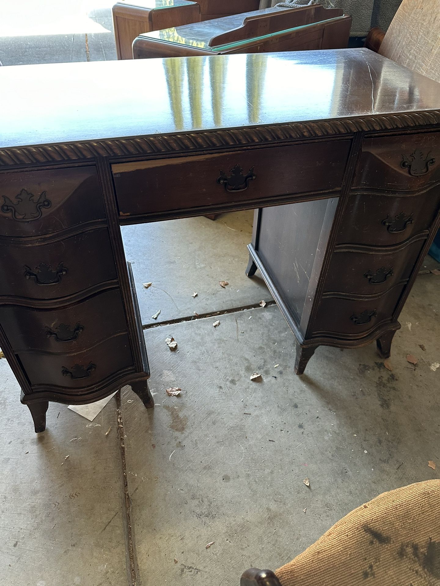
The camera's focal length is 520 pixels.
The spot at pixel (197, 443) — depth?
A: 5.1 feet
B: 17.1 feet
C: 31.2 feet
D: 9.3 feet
A
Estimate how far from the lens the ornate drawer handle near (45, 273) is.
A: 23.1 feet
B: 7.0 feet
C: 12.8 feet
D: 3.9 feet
D
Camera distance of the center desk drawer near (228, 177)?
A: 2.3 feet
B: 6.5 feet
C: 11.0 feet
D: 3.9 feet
D
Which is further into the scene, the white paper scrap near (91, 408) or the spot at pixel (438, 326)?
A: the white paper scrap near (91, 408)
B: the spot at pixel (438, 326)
B
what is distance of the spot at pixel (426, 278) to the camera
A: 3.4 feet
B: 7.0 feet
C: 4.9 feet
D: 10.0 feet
B
